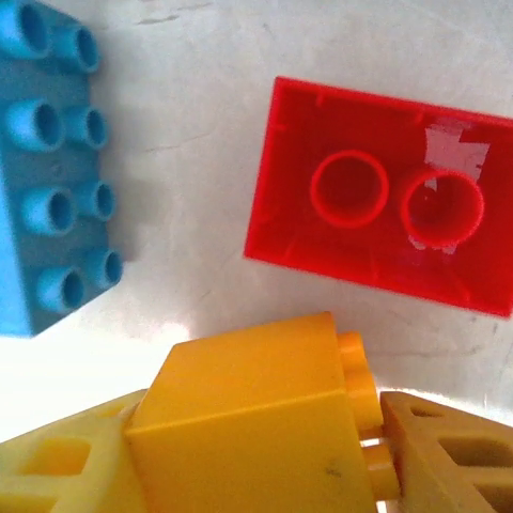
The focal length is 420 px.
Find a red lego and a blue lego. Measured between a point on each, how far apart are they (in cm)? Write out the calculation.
Red lego: at (370, 235), depth ≈ 9.1 cm
Blue lego: at (20, 203), depth ≈ 7.7 cm
Offset across the image ≈ 6.8 cm
Depth offset = 9.1 - 7.7 = 1.4 cm
Straight-line distance = √(offset across the image² + depth offset²) = √(6.8² + 1.4²) = 6.9 cm
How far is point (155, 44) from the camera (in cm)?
9.2
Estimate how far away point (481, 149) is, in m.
0.086
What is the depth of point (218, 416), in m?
0.070
